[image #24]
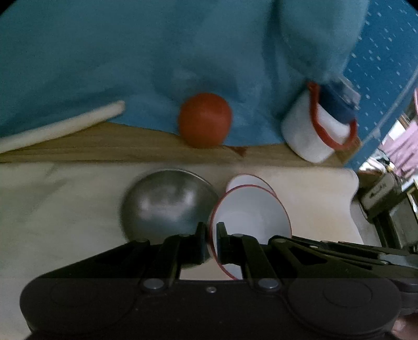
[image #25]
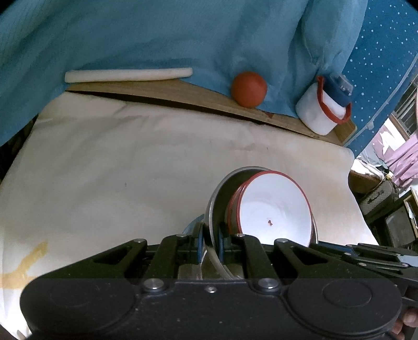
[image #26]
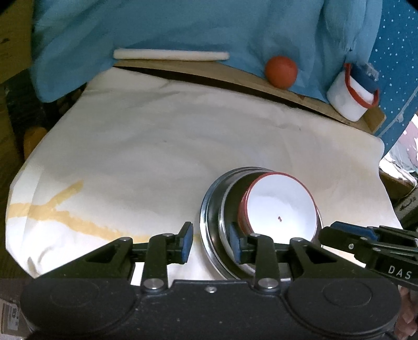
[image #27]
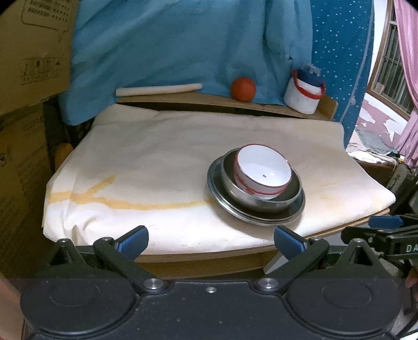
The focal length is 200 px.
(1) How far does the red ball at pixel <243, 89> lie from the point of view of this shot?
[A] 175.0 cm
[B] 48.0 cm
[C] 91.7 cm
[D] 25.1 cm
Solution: B
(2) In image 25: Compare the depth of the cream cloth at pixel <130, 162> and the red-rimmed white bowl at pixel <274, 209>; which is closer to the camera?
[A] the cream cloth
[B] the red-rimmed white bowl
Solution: B
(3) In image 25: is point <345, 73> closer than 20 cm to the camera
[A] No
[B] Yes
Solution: A
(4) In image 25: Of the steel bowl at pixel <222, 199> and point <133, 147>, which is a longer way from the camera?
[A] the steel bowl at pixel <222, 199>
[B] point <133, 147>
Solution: B
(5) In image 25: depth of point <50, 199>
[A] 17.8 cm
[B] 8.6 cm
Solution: A
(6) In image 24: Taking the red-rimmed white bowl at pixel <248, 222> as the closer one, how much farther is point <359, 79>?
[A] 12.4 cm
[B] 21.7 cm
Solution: A
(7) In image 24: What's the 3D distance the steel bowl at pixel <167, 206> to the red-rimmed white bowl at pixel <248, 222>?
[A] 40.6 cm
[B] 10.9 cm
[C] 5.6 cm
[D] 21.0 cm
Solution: B
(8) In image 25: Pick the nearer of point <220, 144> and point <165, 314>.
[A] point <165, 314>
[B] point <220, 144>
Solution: A
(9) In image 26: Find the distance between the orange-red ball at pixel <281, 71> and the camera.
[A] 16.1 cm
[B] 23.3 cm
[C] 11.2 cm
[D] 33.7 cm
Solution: D
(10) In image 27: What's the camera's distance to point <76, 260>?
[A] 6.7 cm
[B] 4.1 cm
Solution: A
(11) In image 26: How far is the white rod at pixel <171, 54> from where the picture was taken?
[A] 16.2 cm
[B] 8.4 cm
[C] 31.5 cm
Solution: C
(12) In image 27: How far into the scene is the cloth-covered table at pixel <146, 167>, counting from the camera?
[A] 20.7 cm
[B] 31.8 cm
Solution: B
